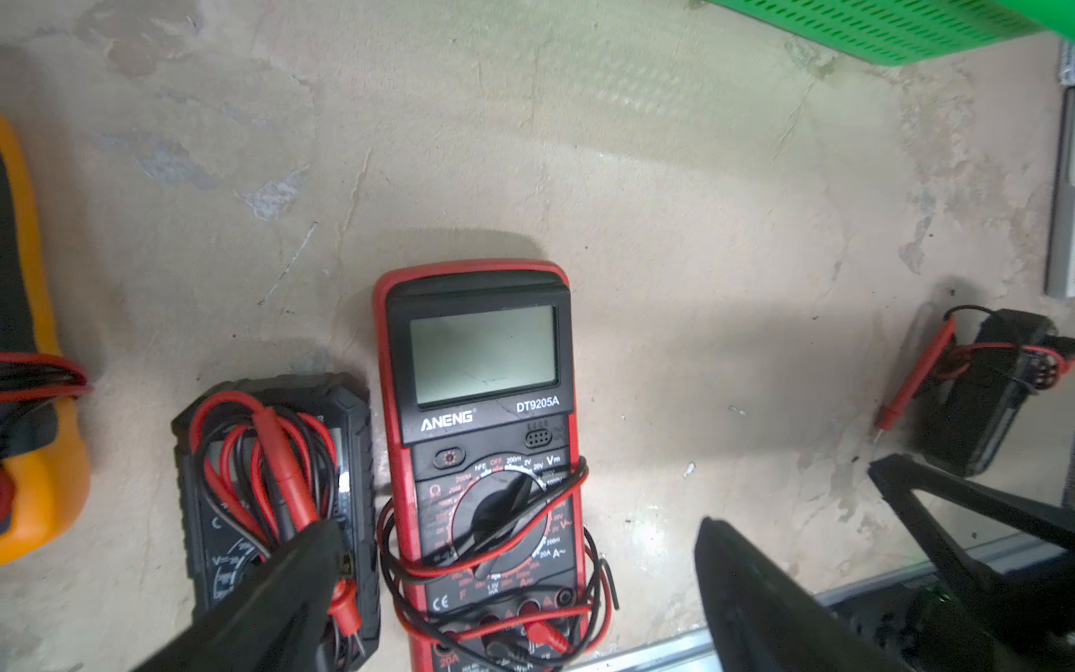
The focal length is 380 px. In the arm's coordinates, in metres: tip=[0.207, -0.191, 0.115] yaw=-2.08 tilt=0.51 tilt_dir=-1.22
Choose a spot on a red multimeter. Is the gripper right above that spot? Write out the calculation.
Red multimeter: at (482, 436)
Spot straight below the gripper: (466, 440)
Offset right in the image ≈ 0.008 m
Offset up in the image ≈ 0.001 m
Image right, in the arm's axes = (cos(yaw), sin(yaw)) = (cos(-2.08), sin(-2.08)) = (-0.487, -0.873)
Image up, in the arm's axes = (-sin(yaw), cos(yaw)) = (0.873, -0.487)
Move = offset right · image right + offset up · image up = 0.008 · (-0.487, -0.873) + 0.001 · (0.873, -0.487) = (-0.003, -0.007) m
Target = tip + move = (0.207, -0.191) + (-0.003, -0.007) = (0.204, -0.198) m
Length of the move = √((-0.003)² + (-0.007)²) = 0.008 m
Lined up (within 0.02 m)? 0.008 < 0.02, so yes
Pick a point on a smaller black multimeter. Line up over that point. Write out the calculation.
Smaller black multimeter: at (274, 495)
Spot straight below the gripper: (466, 440)
Offset right in the image ≈ -0.069 m
Offset up in the image ≈ -0.008 m
Image right, in the arm's axes = (cos(yaw), sin(yaw)) = (cos(-2.08), sin(-2.08)) = (-0.487, -0.873)
Image up, in the arm's axes = (-sin(yaw), cos(yaw)) = (0.873, -0.487)
Move = offset right · image right + offset up · image up = -0.069 · (-0.487, -0.873) + (-0.008) · (0.873, -0.487) = (0.027, 0.064) m
Target = tip + move = (0.207, -0.191) + (0.027, 0.064) = (0.234, -0.127) m
Length of the move = √(0.027² + 0.064²) = 0.069 m
Lined up to begin with (within 0.02 m)? 0.069 ≥ 0.02, so no
